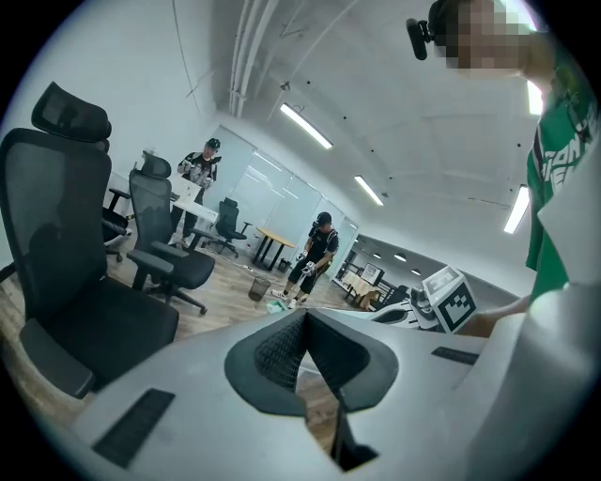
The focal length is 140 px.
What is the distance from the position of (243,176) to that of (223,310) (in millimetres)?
2836

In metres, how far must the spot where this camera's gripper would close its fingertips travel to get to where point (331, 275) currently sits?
5.330

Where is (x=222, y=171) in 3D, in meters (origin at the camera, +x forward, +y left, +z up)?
(2.695, 1.782, 1.507)

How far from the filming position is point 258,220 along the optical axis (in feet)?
11.111

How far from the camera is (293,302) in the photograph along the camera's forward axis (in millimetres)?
2053

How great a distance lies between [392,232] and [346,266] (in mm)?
2062

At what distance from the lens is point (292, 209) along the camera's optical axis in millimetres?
3741

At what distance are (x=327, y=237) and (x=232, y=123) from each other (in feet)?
10.733

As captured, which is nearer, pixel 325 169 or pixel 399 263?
pixel 325 169

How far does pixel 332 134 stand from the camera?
2.925 metres

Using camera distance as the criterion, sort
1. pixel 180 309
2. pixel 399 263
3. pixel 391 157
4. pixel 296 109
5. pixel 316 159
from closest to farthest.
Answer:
pixel 180 309 < pixel 296 109 < pixel 391 157 < pixel 316 159 < pixel 399 263

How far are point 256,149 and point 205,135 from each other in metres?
1.214

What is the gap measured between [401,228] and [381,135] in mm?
2865

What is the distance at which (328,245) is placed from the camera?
2.050 meters

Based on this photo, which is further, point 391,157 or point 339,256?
point 339,256

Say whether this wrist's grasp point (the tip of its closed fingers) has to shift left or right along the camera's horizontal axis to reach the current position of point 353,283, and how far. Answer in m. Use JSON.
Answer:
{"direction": "right", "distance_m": 1.300}

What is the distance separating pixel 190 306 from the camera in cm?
100.4

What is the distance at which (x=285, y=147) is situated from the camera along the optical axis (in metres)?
3.217

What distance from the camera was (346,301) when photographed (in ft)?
12.105

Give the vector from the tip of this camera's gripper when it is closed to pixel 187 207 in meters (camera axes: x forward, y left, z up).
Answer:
(1.020, 1.127, 0.370)

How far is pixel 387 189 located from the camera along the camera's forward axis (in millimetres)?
3866

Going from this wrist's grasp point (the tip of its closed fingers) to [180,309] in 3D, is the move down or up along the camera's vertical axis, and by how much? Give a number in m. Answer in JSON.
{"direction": "down", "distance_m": 0.539}

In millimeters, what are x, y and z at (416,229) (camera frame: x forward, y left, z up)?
(3621, -3417, 308)

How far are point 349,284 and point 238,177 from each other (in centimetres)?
380.7

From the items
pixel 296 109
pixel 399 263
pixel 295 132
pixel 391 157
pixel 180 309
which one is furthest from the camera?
pixel 399 263

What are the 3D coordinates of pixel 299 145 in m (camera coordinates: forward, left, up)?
(3.350, 0.111, 2.513)

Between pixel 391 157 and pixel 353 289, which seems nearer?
pixel 391 157
